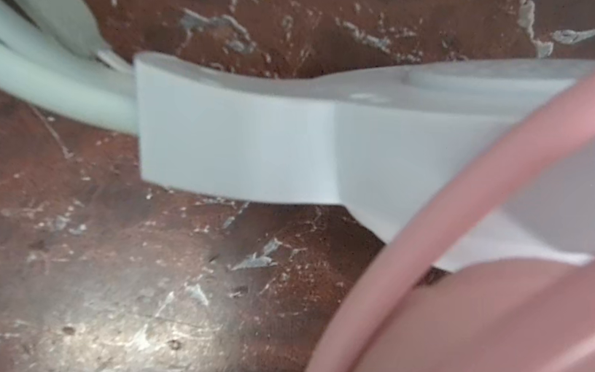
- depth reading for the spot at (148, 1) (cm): 12.7
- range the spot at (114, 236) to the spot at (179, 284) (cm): 2.4
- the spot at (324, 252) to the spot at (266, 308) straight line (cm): 2.6
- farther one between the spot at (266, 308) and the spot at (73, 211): spot at (266, 308)
